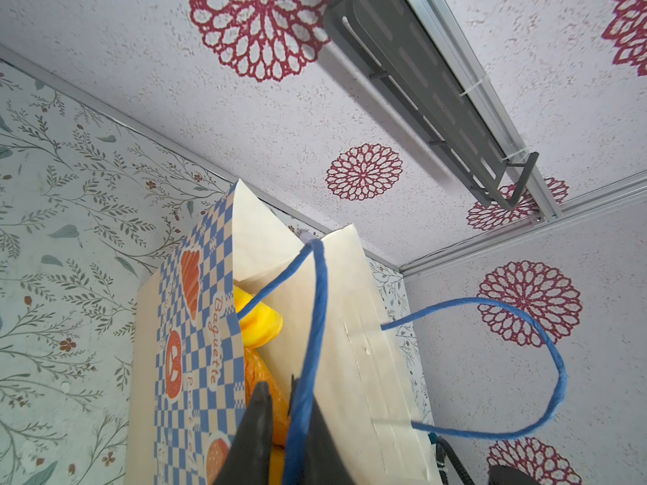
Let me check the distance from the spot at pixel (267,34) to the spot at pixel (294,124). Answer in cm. About 14.7 centimeters.
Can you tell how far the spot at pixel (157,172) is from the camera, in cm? About 43.1 centimeters.
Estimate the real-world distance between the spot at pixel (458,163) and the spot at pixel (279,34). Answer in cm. About 34.7 centimeters.
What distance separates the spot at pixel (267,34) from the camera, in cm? About 38.2 centimeters.
